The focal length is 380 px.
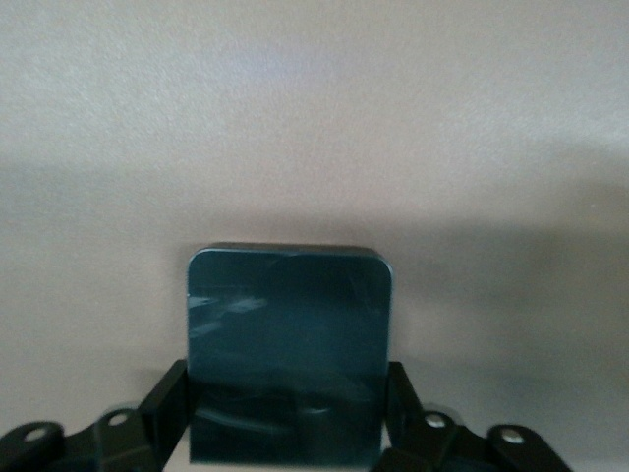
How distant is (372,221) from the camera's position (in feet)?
0.478

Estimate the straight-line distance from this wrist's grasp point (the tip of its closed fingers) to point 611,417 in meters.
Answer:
0.141

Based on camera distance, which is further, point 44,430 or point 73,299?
point 73,299

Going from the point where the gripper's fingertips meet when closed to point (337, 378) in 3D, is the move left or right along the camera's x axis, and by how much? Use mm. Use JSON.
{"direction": "right", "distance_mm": 18}

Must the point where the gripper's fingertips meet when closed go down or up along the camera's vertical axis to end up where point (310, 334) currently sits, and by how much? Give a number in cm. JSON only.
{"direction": "up", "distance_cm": 2.4}

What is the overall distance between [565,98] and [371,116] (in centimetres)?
7.4

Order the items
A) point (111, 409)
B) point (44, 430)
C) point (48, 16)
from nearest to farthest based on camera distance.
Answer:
point (44, 430) < point (48, 16) < point (111, 409)

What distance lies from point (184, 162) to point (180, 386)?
0.081m

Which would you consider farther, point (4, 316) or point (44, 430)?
point (4, 316)

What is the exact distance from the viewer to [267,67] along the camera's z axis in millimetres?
135

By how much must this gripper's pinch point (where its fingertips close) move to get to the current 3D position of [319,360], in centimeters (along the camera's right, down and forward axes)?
(1.2, -1.4, -2.3)

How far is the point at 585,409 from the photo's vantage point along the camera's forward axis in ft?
0.537

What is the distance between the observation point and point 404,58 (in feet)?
0.449

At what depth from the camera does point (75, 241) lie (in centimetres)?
14.1

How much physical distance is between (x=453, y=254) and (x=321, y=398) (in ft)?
0.246

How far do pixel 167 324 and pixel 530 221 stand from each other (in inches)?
5.83

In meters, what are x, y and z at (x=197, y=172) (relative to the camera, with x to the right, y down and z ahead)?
(-0.044, -0.024, 0.140)

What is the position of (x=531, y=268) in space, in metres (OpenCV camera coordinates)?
(0.086, 0.013, 0.152)

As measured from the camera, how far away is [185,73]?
5.27 inches

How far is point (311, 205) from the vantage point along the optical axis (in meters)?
0.144

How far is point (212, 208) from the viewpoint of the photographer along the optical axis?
14.2 centimetres

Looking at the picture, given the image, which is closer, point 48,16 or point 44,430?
point 44,430

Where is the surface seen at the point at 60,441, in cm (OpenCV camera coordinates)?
(-7.2, 5.7, 10.6)

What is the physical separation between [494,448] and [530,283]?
7.8cm

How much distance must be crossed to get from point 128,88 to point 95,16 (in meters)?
0.026

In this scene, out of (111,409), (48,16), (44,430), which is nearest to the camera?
(44,430)

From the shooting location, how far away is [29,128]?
0.134 metres
